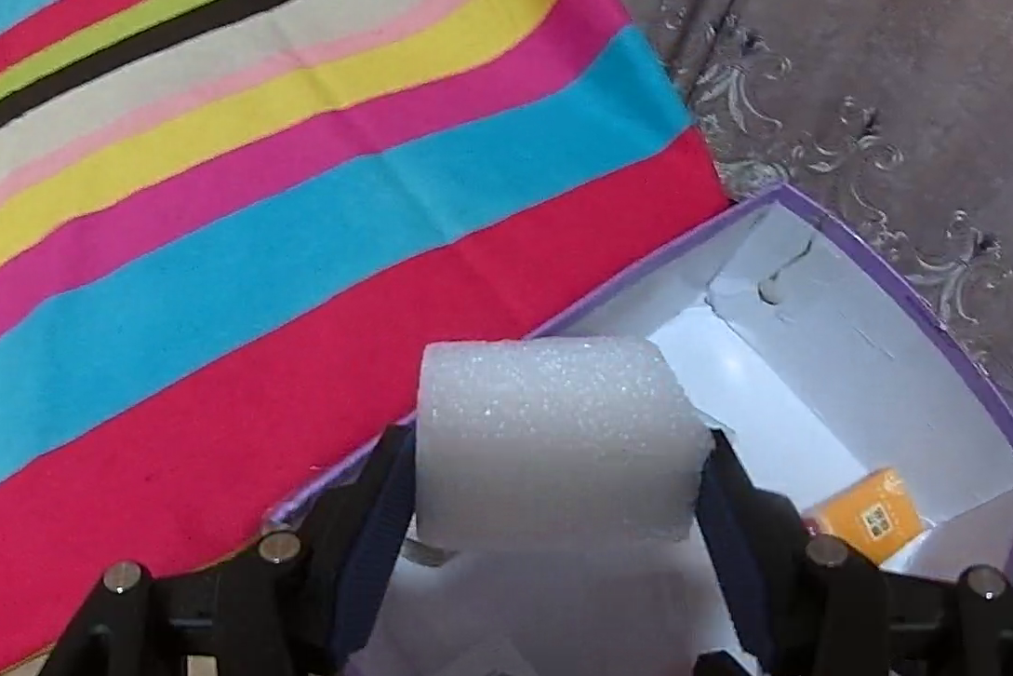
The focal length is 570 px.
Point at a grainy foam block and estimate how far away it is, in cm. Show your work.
Pixel: (550, 440)
Opposite edges: (418, 445), (710, 439)
Size in the image = sqrt((710 - 418)^2 + (445 - 439)^2) = 292 px
Actual size ≈ 5.8 cm
Distance from the camera = focal length * actual size / size in the image = 570 * 5.8 / 292 = 11.3 cm
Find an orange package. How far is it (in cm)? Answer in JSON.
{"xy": [875, 516], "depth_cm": 29.2}
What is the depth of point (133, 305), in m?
0.18
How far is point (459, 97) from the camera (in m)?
0.29
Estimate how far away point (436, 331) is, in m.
0.21
